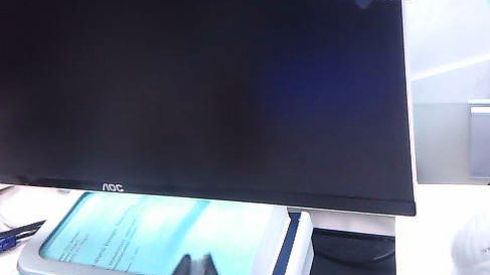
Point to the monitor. (154,14)
